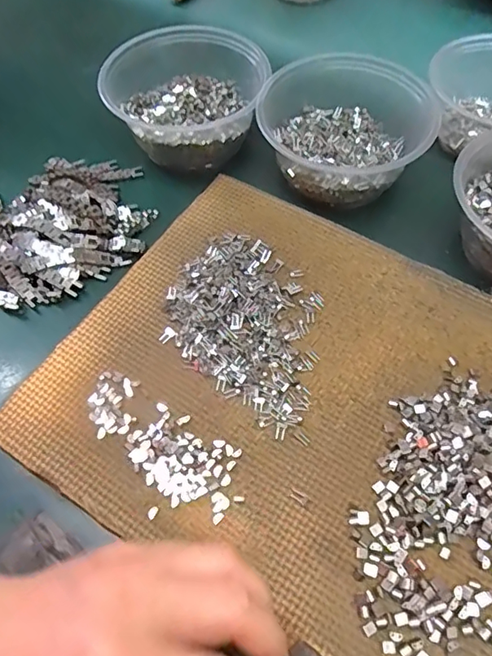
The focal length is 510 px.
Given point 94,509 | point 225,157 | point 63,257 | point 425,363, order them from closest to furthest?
point 94,509, point 425,363, point 63,257, point 225,157

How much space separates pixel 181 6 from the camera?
58.1 centimetres

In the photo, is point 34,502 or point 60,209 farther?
point 60,209

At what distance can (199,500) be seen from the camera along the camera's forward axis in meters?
0.29

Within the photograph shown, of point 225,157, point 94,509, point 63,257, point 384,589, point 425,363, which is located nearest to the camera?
point 384,589

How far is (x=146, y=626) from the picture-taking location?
191 millimetres

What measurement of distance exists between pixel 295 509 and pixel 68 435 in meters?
0.14

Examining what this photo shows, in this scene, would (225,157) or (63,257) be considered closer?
(63,257)

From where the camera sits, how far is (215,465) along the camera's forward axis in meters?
0.30

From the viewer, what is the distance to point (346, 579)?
0.27 metres

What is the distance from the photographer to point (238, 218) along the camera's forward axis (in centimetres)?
40.0

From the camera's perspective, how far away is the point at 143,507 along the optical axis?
0.29 m

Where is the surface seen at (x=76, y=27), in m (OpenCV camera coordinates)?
(-0.200, -0.356, 0.604)

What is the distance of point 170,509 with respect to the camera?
289 mm

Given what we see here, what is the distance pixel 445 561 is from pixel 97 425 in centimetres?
21.2

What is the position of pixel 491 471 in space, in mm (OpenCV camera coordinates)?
(137, 80, 284)

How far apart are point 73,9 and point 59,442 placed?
53.9 cm

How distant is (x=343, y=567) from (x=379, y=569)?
1.8 cm

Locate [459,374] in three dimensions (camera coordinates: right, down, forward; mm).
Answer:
(138, 30, 328)

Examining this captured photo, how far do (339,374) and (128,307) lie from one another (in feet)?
0.50

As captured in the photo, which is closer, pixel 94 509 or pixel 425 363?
pixel 94 509

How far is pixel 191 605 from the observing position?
0.653 ft

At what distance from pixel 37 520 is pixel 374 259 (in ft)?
0.93
